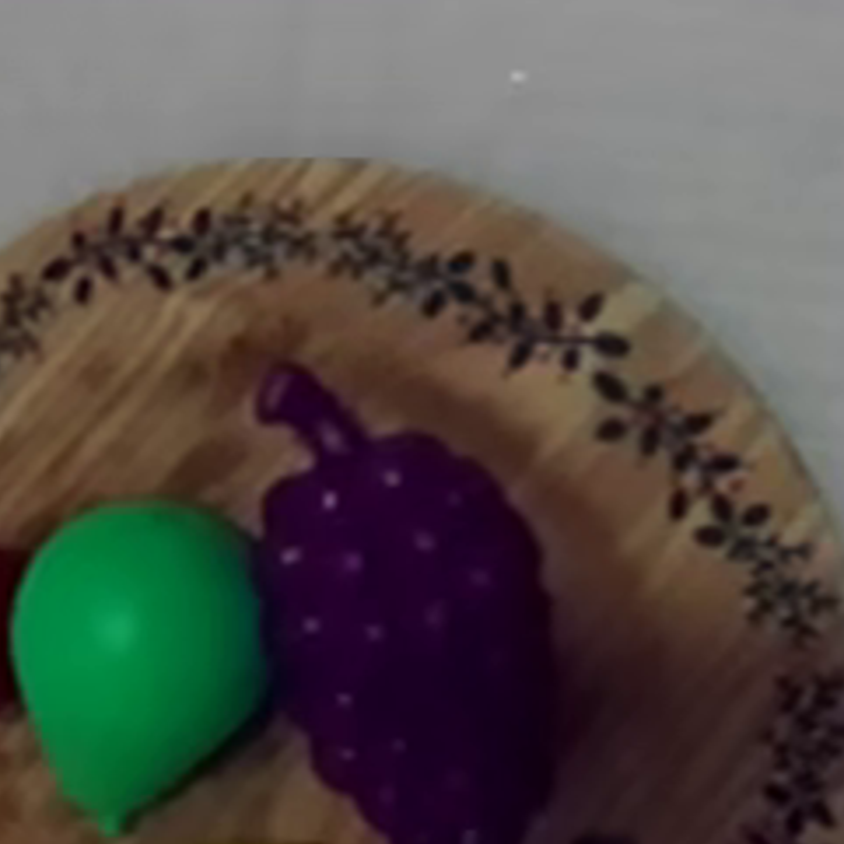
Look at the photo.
In camera coordinates, the green fruit at (134, 621) has a depth of 313 millimeters.
In the real scene, the green fruit at (134, 621) and the round wooden board at (54, 407) are separated by 90 millimeters, point to point.
Side to side, the width of the green fruit at (134, 621) is about 60 millimeters.
